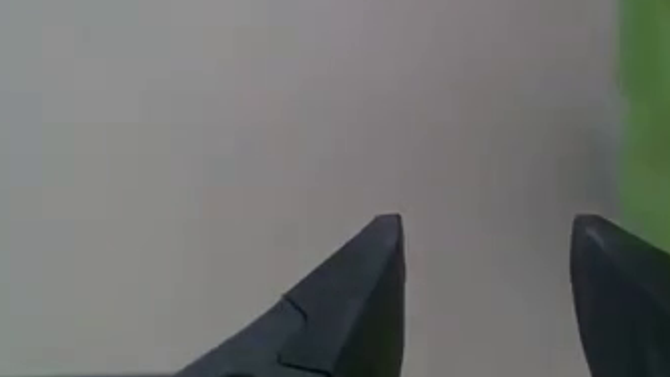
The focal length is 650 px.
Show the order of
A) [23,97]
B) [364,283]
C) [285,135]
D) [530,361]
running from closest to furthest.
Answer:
[364,283] < [530,361] < [285,135] < [23,97]

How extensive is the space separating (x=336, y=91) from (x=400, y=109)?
0.017m

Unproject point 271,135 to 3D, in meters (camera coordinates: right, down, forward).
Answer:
(-0.015, -0.013, 0.166)

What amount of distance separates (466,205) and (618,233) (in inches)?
2.12

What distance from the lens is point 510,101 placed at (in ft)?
0.444

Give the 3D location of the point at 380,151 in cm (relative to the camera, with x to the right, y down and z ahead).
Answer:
(1.1, -0.9, 15.2)

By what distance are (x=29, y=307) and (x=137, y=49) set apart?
92mm

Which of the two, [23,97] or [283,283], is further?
[23,97]

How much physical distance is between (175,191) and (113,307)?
4.3 centimetres

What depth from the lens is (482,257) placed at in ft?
0.474

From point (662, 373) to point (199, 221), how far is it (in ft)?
0.435

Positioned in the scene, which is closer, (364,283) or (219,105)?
(364,283)

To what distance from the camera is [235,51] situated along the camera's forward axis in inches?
6.56

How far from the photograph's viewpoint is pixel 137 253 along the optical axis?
0.636 ft

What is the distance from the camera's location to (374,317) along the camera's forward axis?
7.4 cm

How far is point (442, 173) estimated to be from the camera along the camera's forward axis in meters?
0.146

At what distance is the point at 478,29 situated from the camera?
13.6 cm

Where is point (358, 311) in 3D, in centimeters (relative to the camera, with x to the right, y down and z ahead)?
(0.3, 1.3, 7.1)

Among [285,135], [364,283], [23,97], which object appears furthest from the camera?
[23,97]

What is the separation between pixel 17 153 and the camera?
8.25 inches

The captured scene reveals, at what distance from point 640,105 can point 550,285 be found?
0.046 meters

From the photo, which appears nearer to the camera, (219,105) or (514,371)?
(514,371)

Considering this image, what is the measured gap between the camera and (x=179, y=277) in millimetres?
188
